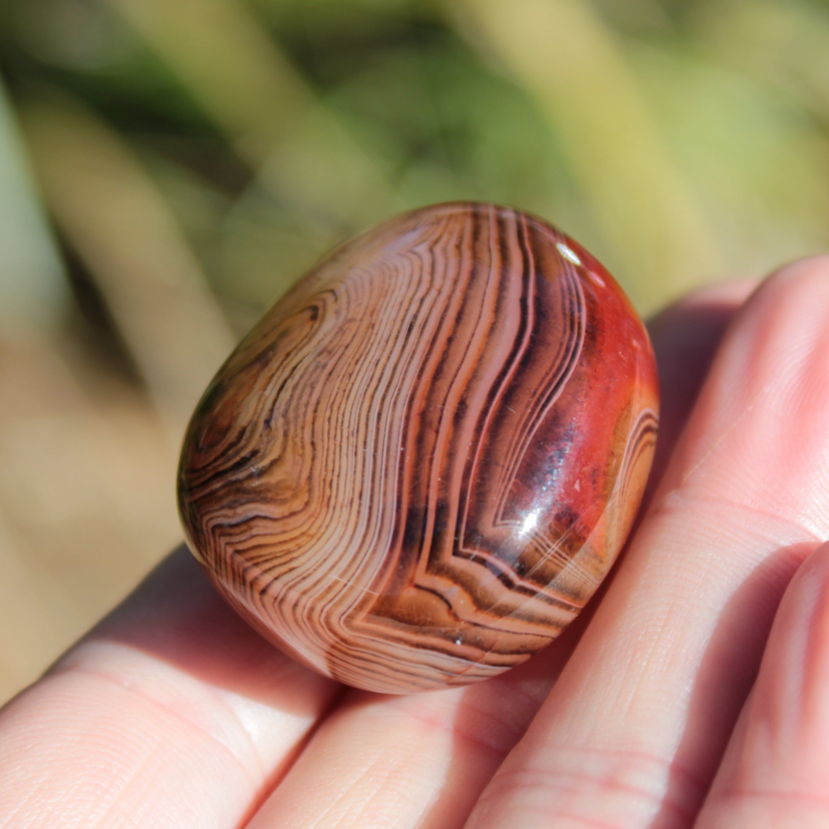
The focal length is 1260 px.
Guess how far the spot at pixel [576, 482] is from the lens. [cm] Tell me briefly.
Around 9.2 centimeters.
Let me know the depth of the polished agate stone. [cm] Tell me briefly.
It's 9.1 centimeters away.
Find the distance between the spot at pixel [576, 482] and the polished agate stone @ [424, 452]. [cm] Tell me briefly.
Best guess: 1.1 centimeters.
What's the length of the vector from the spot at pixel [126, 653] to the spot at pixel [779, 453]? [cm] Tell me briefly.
That's roughly 5.6 centimeters.
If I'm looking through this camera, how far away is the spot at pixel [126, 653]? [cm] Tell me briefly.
It's about 10.5 centimeters away.
